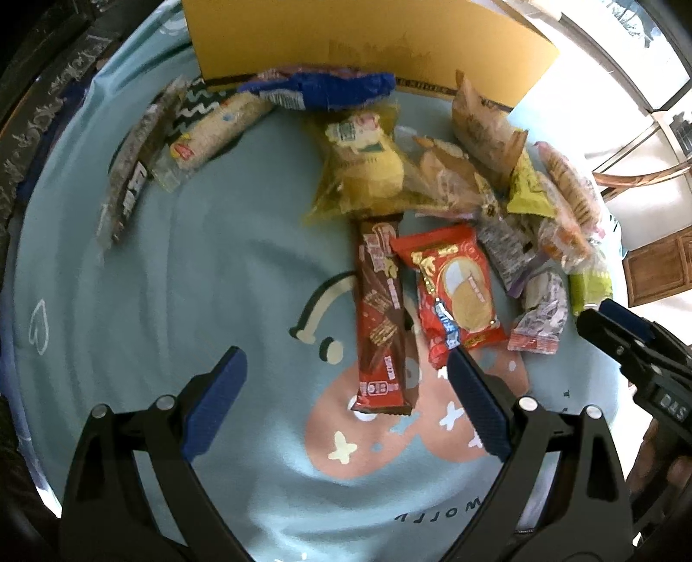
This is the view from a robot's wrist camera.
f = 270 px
Input: Find the distance between pixel (546, 416) and the camera.
Output: 54 millimeters.
Input: Give me the range from the camera to pixel (292, 280).
Output: 155 millimeters.
Input: Distance from pixel (546, 416) to pixel (119, 263)?
Output: 248 millimeters.
Input: Along the viewing direction, how far away is pixel (119, 263)?
Output: 143 millimeters.
Input: Using depth, how far is pixel (436, 167) from pixel (456, 290)?
Output: 78 millimeters.
